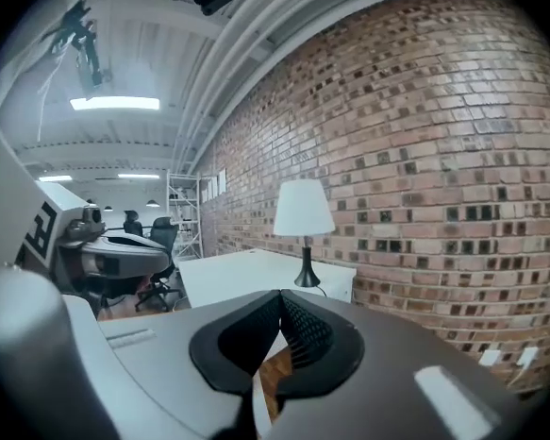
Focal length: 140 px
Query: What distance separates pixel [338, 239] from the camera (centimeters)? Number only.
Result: 65.3
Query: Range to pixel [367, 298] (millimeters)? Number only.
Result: 538
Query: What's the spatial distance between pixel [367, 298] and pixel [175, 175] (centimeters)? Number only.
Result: 317.8
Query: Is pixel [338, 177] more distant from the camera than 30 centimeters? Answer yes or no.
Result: Yes.
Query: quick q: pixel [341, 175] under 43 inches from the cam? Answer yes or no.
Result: Yes.
